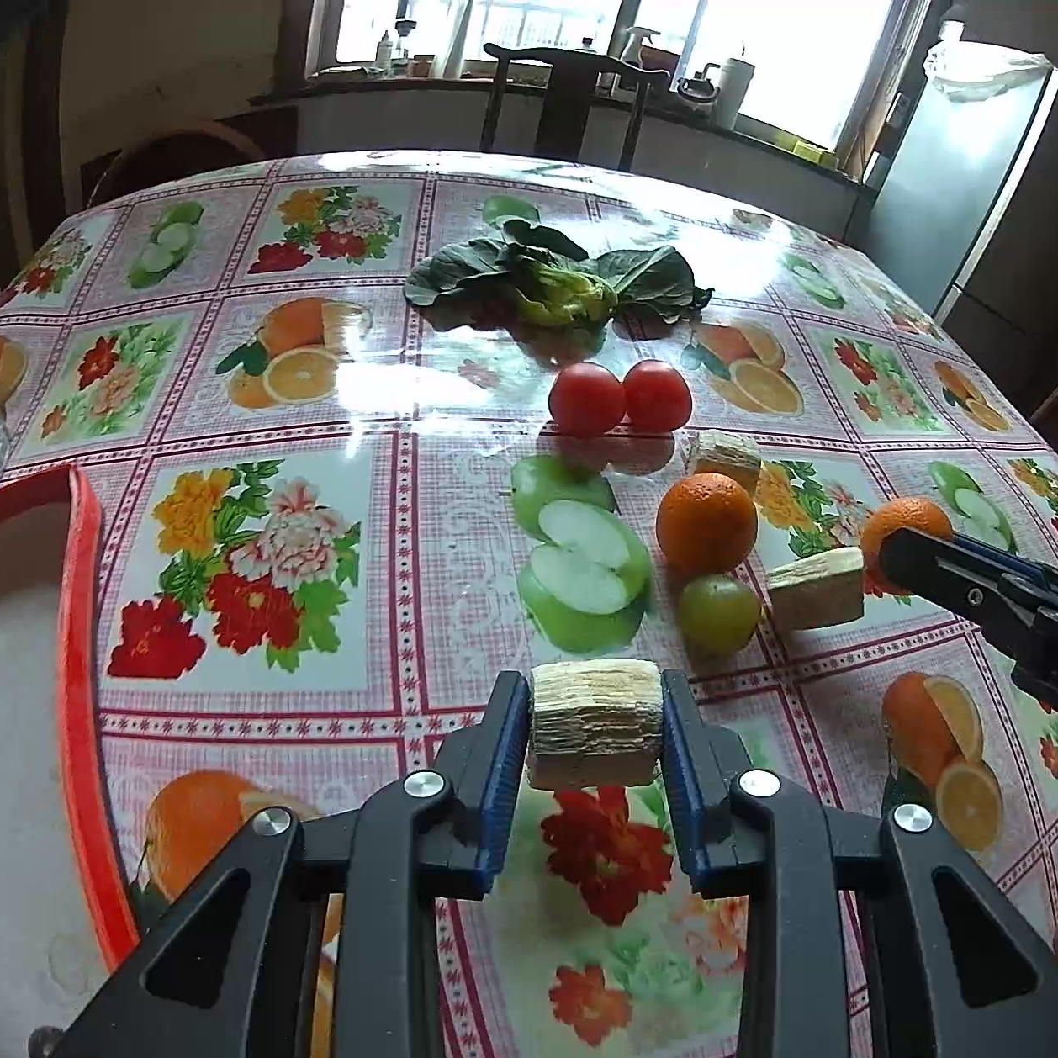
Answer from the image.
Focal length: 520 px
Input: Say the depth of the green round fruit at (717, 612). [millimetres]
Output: approx. 158 mm
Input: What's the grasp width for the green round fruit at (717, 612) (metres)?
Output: approx. 0.03 m
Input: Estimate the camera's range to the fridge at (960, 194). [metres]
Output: approx. 0.88 m
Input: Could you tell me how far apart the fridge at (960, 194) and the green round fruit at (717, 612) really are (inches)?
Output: approx. 62 in
